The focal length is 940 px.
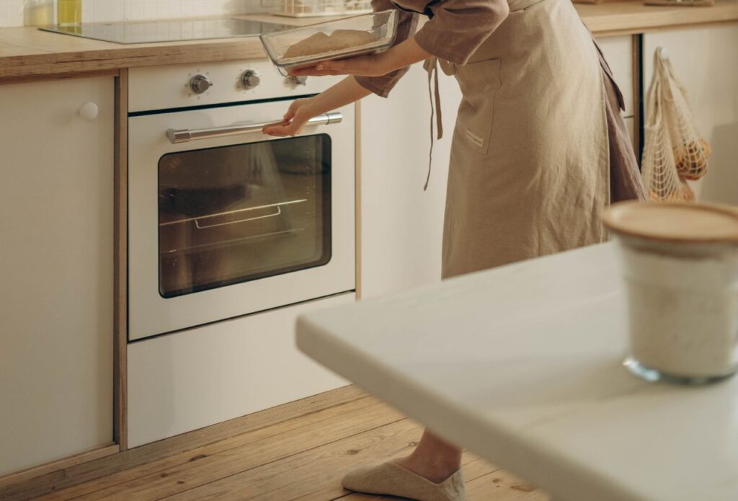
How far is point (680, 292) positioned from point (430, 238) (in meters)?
1.81

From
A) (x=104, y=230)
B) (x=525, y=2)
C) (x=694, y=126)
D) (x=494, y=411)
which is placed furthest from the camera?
(x=694, y=126)

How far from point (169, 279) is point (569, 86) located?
0.93 m

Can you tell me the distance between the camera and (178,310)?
203cm

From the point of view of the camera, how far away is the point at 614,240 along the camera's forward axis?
2.12ft

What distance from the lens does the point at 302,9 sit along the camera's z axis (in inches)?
100

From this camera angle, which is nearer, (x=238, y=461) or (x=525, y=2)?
(x=525, y=2)

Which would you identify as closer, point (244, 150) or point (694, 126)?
point (244, 150)

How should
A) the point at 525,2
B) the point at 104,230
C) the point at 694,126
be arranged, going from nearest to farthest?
1. the point at 525,2
2. the point at 104,230
3. the point at 694,126

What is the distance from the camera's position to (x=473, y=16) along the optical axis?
1334 mm

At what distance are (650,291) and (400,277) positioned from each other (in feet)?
5.79

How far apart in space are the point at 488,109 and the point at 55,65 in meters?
0.80

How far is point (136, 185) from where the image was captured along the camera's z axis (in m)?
1.91

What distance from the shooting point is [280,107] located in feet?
6.83

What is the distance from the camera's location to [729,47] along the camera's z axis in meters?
2.94

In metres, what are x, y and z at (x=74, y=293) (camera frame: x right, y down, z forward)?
(-0.59, 0.09, 1.89)

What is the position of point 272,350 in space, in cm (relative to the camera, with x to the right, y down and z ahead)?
(-23, 24, 220)

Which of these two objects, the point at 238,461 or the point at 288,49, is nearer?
the point at 288,49

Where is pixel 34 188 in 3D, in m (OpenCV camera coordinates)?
(-0.64, -0.12, 1.80)

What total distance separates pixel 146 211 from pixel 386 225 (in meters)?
0.64

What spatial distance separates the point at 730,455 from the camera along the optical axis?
1.76 ft

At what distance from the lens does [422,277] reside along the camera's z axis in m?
2.44

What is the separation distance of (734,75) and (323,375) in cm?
166
